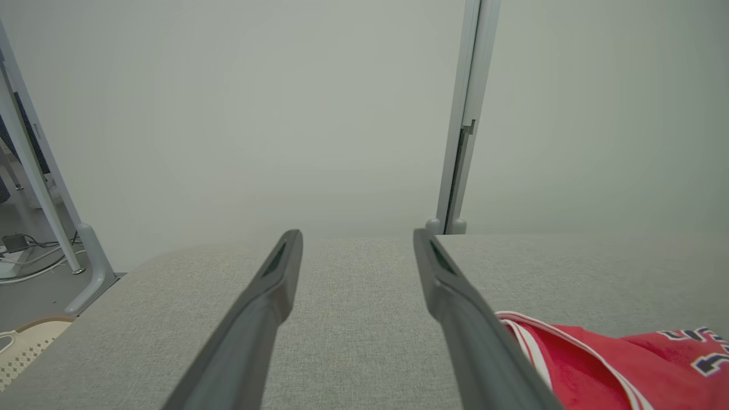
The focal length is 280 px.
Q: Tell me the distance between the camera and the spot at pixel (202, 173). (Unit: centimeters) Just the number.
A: 69
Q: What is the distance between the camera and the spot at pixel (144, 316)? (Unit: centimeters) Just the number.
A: 29
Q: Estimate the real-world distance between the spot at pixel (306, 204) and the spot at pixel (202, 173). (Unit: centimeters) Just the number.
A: 27
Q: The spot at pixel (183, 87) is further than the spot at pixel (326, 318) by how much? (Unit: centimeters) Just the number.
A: 32
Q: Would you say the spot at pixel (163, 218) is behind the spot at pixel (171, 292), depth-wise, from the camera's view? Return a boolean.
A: True
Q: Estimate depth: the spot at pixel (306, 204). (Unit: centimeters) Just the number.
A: 75
